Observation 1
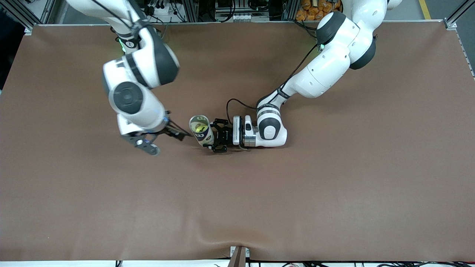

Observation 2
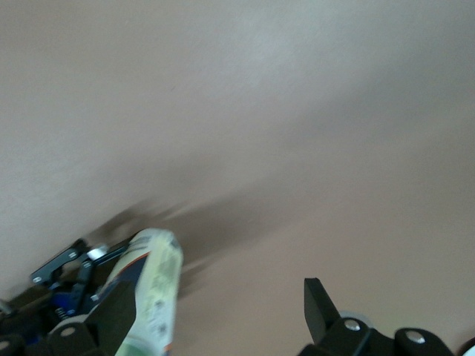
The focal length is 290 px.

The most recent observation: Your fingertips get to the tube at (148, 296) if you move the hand 7.2cm left, 6.1cm down and 9.5cm forward.
